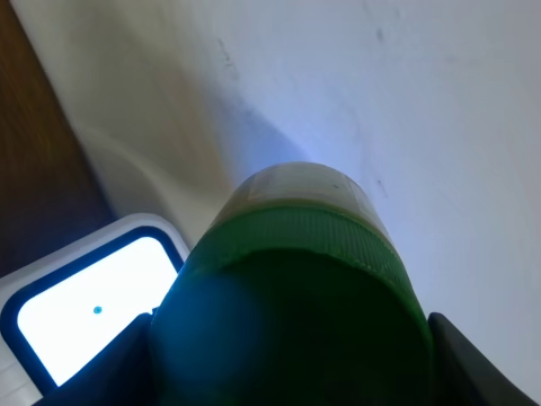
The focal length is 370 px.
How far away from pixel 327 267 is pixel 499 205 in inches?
5.27

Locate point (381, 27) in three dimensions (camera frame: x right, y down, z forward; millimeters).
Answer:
(52, -82, 169)

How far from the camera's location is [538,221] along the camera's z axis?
159 millimetres

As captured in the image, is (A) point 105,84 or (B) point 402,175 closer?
(B) point 402,175

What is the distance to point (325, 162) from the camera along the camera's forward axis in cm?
20.0

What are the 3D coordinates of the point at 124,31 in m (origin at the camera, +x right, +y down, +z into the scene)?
(-0.095, -0.112, 0.240)

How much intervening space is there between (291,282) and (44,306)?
0.150 m

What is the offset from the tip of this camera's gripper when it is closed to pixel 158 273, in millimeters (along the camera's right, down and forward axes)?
(-66, 5, 112)

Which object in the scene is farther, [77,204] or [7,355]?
[77,204]

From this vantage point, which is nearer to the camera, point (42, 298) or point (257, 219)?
point (257, 219)

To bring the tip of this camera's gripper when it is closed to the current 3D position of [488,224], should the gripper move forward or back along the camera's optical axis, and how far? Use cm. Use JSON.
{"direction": "forward", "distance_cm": 7.5}

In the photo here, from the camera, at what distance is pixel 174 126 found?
0.799 ft

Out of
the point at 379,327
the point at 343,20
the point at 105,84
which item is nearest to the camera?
the point at 379,327

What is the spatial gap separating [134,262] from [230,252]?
14.3cm

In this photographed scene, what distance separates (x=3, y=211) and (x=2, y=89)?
0.278 feet

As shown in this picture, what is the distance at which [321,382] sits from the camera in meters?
0.077

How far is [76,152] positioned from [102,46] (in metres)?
0.080

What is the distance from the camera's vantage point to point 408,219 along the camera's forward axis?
0.612 feet

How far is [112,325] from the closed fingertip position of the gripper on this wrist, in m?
0.130

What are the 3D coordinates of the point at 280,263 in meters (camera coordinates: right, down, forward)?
(0.002, 0.012, 0.072)

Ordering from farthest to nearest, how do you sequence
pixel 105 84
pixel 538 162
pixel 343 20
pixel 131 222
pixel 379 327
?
pixel 105 84 → pixel 131 222 → pixel 343 20 → pixel 538 162 → pixel 379 327

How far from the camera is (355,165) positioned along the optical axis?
0.633 feet

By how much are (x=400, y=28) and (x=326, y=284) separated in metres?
0.142

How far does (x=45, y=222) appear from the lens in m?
0.249

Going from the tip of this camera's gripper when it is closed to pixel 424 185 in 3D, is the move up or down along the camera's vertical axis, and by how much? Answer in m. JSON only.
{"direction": "up", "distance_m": 0.043}

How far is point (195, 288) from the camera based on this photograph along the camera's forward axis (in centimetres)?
7.5

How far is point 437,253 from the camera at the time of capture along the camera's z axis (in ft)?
0.606
